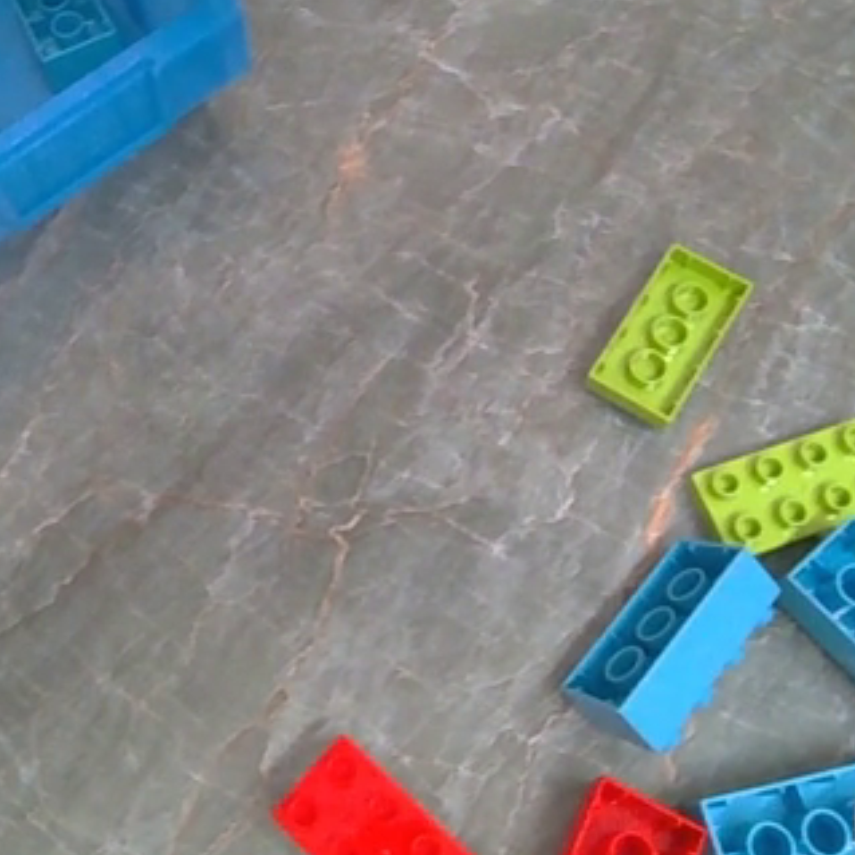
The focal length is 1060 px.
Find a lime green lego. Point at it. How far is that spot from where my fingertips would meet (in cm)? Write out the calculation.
Where the fingertips would meet: pixel (338, 773), depth ≈ 9.4 cm
Lime green lego: pixel (649, 365), depth ≈ 36.9 cm
Ahead = object depth − fingertip depth = 36.9 − 9.4 = 27.5 cm
Right of the fingertips ≈ 11.3 cm
Down from the fingertips ≈ -4.1 cm
Straight-line distance = √(ahead² + right² + down²) = √(27.5² + 11.3² + (-4.1)²) = 30.0 cm
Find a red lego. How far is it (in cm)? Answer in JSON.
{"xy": [357, 824], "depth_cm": 30.1}
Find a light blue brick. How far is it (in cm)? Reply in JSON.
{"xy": [687, 623], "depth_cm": 30.4}
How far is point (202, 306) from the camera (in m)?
0.396
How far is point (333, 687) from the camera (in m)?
0.336
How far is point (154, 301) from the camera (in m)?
0.399
